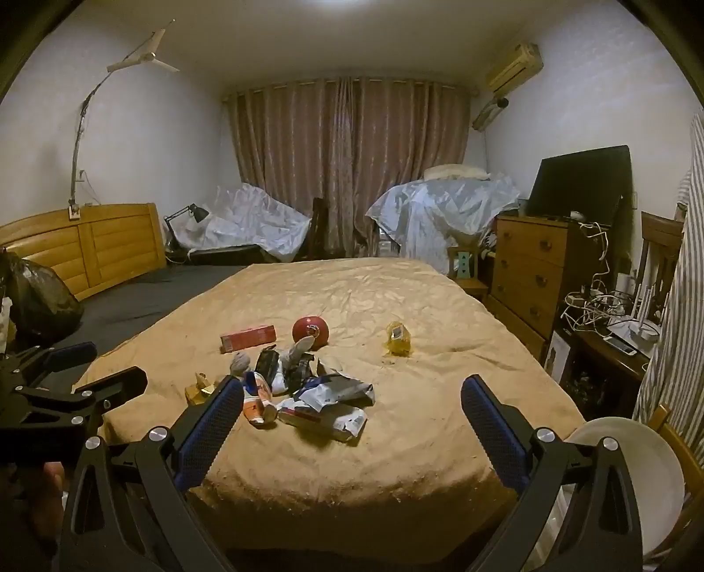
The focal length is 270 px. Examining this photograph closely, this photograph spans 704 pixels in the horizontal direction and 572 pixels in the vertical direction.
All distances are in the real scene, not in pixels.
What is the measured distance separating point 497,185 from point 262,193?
2.17m

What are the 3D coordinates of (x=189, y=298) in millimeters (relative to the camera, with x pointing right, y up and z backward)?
(-665, -5, -957)

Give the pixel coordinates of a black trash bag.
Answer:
(37, 297)

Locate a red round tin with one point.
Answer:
(310, 330)

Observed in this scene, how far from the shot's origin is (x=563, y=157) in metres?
1.23

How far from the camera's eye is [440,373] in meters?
0.47

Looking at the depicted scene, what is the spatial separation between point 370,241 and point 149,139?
85.14 inches

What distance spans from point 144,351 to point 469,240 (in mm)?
2143

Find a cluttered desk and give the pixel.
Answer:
(616, 334)

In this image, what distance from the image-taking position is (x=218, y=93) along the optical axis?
1995 mm

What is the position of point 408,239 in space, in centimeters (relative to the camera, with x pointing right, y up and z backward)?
(43.5, 45.1, -203.8)

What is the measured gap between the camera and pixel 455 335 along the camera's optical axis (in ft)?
2.00

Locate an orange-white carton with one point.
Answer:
(258, 398)

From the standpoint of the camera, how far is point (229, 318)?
760mm

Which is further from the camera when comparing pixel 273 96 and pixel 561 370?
pixel 273 96

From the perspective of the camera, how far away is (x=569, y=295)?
986mm

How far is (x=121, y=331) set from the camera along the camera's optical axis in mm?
638

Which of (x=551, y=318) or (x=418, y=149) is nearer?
(x=551, y=318)

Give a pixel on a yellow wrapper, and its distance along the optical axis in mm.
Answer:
(398,339), 545 mm

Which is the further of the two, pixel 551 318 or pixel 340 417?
pixel 551 318

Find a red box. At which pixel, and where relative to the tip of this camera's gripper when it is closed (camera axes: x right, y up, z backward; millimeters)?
[248, 336], offset (-228, -50, -425)

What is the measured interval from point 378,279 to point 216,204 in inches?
69.65

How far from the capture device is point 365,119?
90.54 inches
